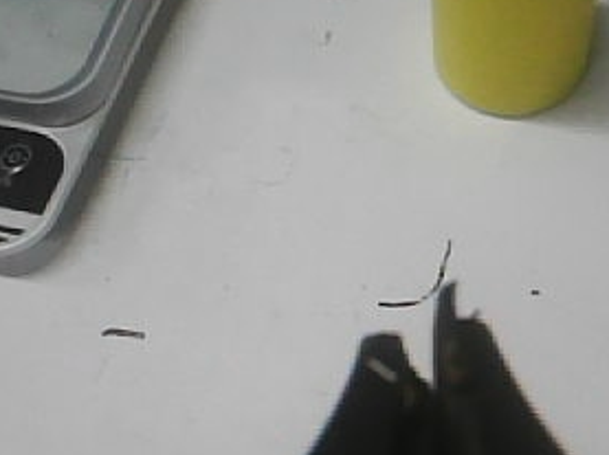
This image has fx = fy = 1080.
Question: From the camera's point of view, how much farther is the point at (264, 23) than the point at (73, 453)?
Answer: The distance from the camera to the point at (264, 23) exceeds that to the point at (73, 453) by 77 mm.

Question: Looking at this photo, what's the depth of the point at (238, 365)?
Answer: The camera is separated from the point at (238, 365) by 392 mm.

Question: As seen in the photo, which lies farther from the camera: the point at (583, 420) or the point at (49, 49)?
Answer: Measured from the camera, the farther of the point at (583, 420) and the point at (49, 49) is the point at (49, 49).

